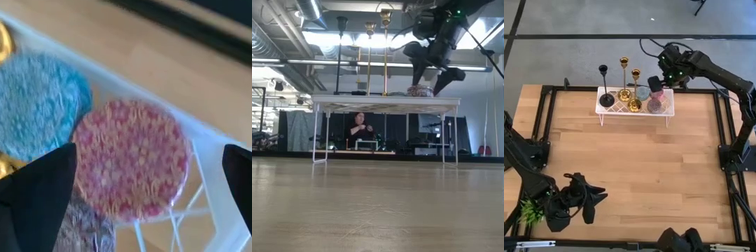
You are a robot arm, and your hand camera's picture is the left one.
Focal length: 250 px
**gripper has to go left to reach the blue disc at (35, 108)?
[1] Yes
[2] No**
[1]

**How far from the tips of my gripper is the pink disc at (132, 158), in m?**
0.017 metres

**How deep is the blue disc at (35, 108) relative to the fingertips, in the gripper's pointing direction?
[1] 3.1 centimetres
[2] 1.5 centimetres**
[1]

